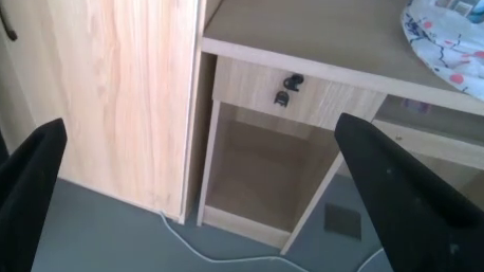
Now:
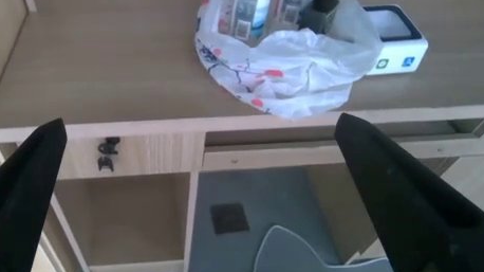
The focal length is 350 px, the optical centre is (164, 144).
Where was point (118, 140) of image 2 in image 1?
[302, 80]
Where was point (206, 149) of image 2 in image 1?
[376, 116]
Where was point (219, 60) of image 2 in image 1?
[425, 34]
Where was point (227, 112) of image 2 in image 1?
[420, 81]
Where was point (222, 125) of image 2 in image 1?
[410, 92]
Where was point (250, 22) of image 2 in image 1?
[473, 6]
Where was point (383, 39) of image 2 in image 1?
out of view
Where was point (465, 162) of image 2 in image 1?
out of view
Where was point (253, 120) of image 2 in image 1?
[444, 95]
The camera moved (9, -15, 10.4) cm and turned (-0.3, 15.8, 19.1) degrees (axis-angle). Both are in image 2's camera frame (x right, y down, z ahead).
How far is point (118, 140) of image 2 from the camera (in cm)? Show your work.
In image 1: (302, 80)
Lens distortion: small
Corrected for the turn = (302, 80) rotated by (0.3, -15.8, -19.1) degrees = (174, 58)
Disparity in y = 58 - 140 = -82 px
Pixels from centre = 58 - 144 = -86 px
Depth = (focal length * move down - pixels from centre * move ahead) / disparity = (350 * (-15) - (-86) * 10.4) / (-82) = (-5250 - (-894.4)) / (-82) = -4355.6 / (-82) = 53.1 cm
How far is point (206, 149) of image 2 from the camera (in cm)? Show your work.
In image 1: (376, 116)
Lens distortion: small
Corrected for the turn = (376, 116) rotated by (0.3, -15.8, -19.1) degrees = (244, 72)
Disparity in y = 72 - 149 = -77 px
Pixels from centre = 72 - 144 = -72 px
Depth = (focal length * move down - pixels from centre * move ahead) / disparity = (350 * (-15) - (-72) * 10.4) / (-77) = (-5250 - (-748.8)) / (-77) = -4501.2 / (-77) = 58.5 cm
